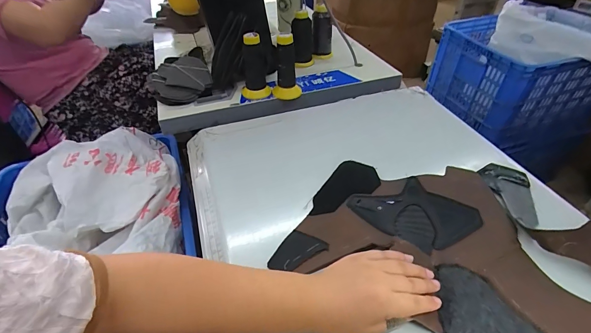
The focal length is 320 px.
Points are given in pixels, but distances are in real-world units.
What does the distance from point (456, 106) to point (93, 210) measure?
4.196 ft

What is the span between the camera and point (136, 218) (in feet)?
1.936

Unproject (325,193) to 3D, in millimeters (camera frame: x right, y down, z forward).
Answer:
(45, 40, 469)

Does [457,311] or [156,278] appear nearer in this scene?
[156,278]

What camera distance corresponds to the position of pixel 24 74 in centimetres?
82.5

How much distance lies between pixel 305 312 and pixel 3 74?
99.6 centimetres

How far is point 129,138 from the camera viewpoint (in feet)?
2.233

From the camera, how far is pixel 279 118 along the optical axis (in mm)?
624

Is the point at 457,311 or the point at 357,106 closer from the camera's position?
the point at 457,311

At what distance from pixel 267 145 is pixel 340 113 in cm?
15.6

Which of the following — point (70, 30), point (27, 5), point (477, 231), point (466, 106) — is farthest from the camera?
point (466, 106)

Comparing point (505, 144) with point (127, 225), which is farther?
point (505, 144)

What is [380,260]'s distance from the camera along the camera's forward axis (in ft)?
1.117

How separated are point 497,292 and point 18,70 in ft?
3.639

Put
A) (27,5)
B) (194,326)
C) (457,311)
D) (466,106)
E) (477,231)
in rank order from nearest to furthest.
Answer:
(194,326), (457,311), (477,231), (27,5), (466,106)

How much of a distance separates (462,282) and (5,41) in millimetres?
1023

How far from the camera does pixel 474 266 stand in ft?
1.276

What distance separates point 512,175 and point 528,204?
0.187 feet

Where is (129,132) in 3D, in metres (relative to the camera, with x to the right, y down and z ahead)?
(-0.361, -0.074, 0.690)

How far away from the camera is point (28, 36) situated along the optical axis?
2.345 ft

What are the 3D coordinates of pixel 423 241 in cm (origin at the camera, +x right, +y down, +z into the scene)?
(16.3, 9.6, 40.2)

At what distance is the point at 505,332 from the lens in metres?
0.330

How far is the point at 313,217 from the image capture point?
0.441m
